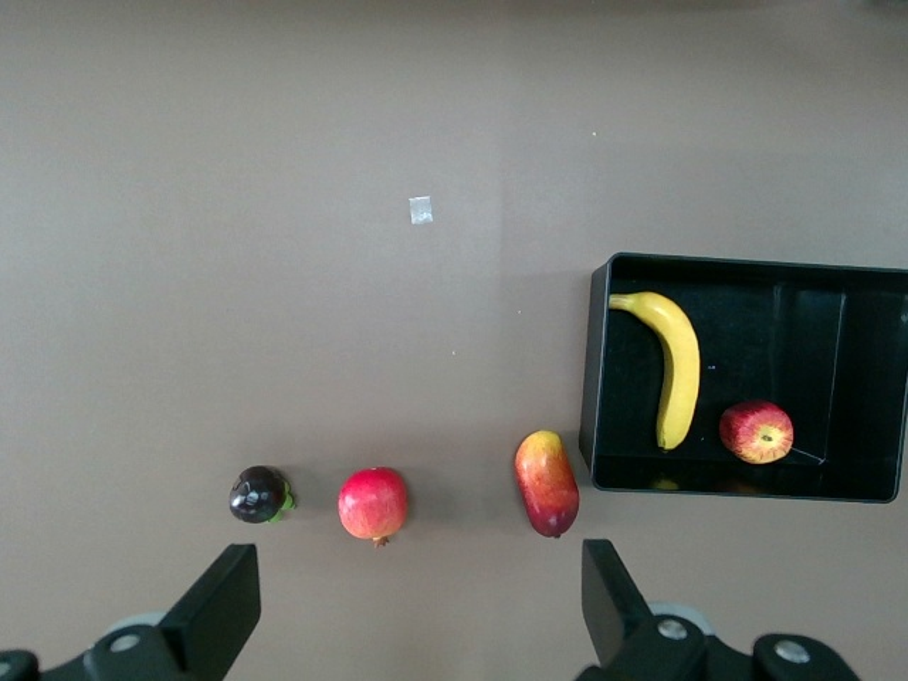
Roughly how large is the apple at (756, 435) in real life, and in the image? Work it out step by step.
True span ≈ 7.0 cm
Opposite edges: (756, 400), (756, 464)
Apparent span = 464 − 400 = 64 px
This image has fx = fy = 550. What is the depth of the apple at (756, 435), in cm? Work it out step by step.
Depth = focal length × true span ÷ apparent span = 550 × 7.0 ÷ 64 = 60.2 cm
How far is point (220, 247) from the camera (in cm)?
63.0
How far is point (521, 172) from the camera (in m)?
0.63
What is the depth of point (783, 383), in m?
0.65
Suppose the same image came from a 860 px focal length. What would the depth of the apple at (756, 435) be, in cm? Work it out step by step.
Depth = focal length × true span ÷ apparent span = 860 × 7.0 ÷ 64 = 94.1 cm
